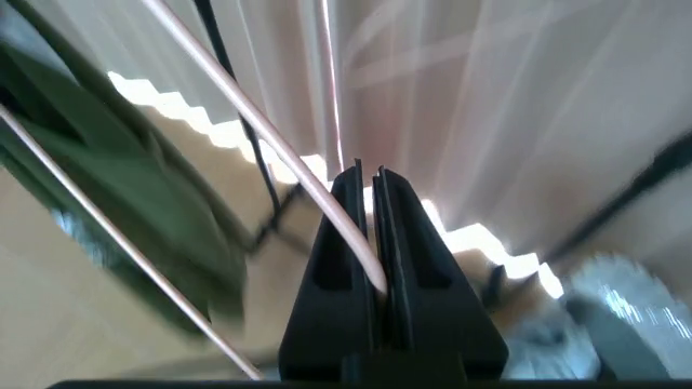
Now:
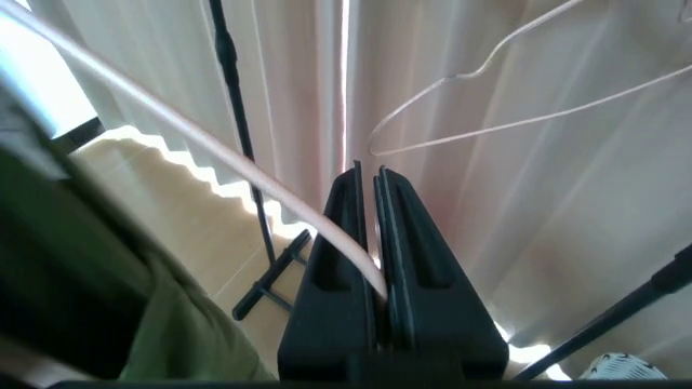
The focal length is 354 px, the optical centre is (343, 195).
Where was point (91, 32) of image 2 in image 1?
out of view
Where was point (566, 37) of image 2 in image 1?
out of view
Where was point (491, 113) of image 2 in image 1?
[480, 23]
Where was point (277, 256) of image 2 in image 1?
[279, 194]
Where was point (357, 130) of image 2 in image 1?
[343, 55]
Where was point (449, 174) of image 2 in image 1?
[441, 94]
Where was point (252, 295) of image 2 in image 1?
[259, 232]
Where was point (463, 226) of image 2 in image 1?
[459, 147]
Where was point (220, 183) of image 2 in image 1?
[213, 123]
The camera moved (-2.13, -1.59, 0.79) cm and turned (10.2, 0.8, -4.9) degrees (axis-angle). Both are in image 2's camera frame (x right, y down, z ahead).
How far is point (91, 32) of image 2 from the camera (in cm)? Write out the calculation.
In image 1: out of view, so can't triangulate
Depth ≈ 98.5 cm
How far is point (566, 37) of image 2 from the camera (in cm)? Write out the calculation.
In image 1: out of view, so can't triangulate
Depth ≈ 51.7 cm
